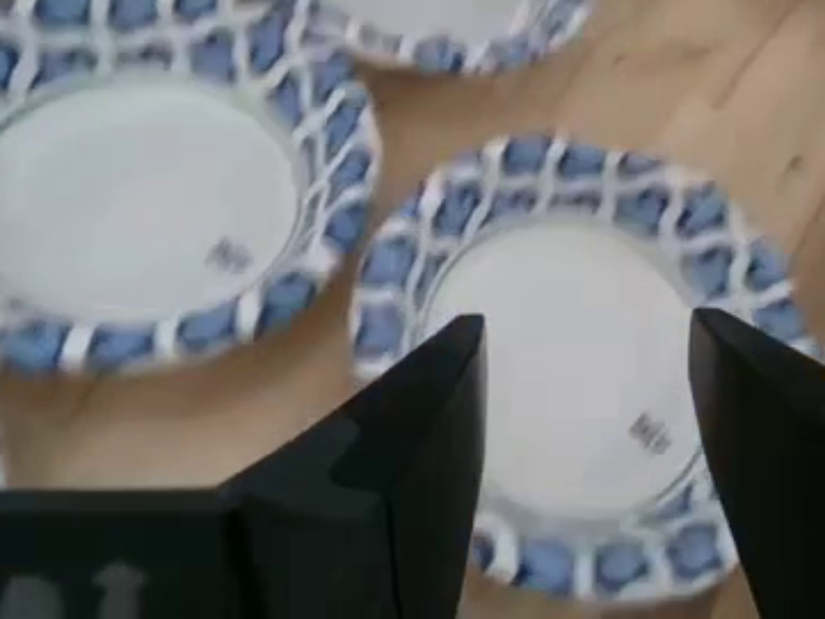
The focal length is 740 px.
Left or right: which way must the jaws travel to line up with the blue-rimmed white bowl at [115, 147]?

left

So how far away from us is the blue-rimmed white bowl at [115, 147] in this picture? [centimeters]

32.4

